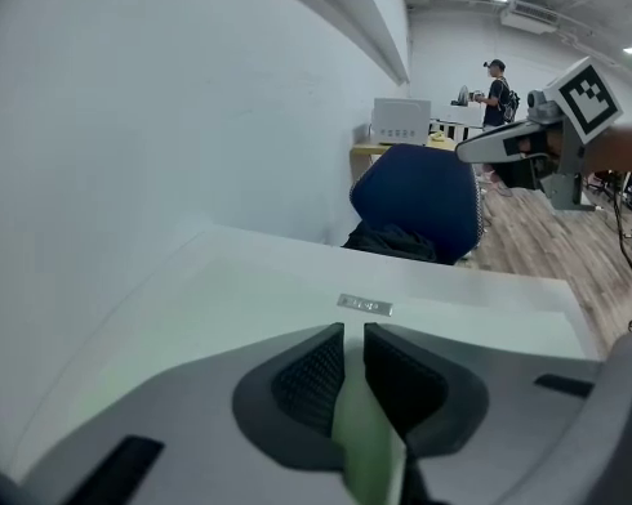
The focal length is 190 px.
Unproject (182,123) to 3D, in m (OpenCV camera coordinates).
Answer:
(-0.237, -0.211, 0.264)

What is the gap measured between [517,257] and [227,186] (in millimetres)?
1724

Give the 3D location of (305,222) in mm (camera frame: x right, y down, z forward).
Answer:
(-41, -111, 712)

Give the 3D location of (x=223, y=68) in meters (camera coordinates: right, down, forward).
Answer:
(-0.201, -0.356, 0.280)

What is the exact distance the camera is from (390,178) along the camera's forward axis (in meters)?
0.58

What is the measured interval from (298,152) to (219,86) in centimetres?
32.2

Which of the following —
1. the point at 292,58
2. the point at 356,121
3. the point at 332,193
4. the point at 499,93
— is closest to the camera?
the point at 292,58

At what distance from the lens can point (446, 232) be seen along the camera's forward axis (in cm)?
45.9

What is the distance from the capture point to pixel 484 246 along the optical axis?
1.11 m

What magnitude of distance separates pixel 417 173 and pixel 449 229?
20.6 centimetres

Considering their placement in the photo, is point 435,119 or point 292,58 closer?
point 292,58

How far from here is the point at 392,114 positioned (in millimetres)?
810

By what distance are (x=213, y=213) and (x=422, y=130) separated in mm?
1036

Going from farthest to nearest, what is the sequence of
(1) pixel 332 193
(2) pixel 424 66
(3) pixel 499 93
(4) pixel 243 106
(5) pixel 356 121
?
(2) pixel 424 66 > (3) pixel 499 93 > (5) pixel 356 121 > (1) pixel 332 193 > (4) pixel 243 106

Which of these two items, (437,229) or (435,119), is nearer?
(437,229)

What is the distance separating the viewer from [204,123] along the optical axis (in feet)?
0.98

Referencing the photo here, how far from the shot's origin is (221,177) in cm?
37.1

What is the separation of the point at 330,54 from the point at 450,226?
82.0cm

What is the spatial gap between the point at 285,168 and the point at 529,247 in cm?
180.3

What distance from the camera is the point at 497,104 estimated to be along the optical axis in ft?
4.70

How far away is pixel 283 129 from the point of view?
49.1 cm

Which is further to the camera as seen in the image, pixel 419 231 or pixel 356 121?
pixel 356 121

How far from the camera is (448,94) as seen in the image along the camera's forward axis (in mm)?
2208
